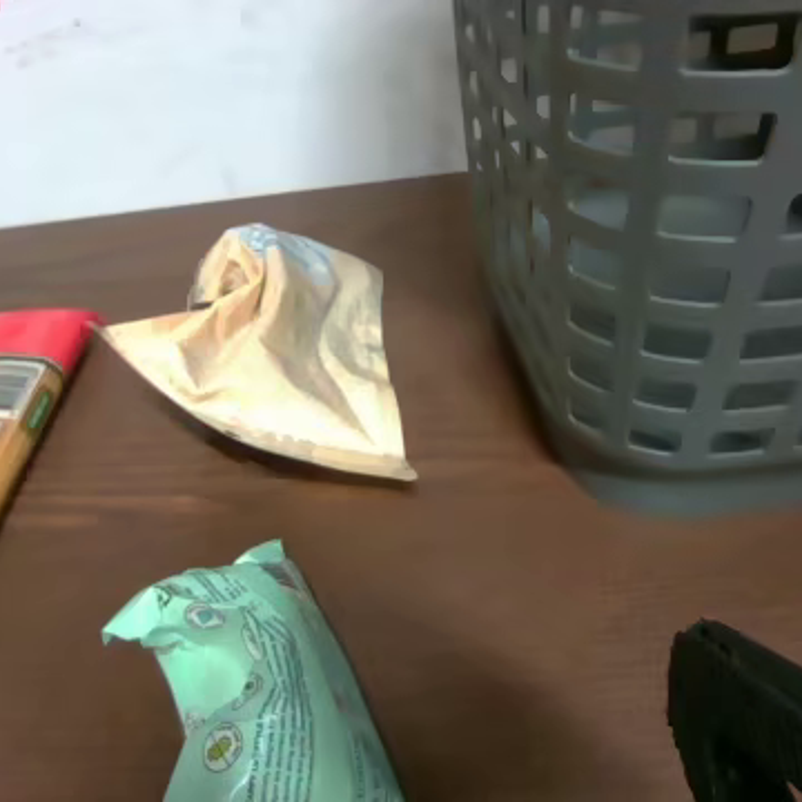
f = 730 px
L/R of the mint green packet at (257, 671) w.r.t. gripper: Left.
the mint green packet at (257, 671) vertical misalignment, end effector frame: Down by 3.7 in.
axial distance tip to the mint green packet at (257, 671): 3.4 in.
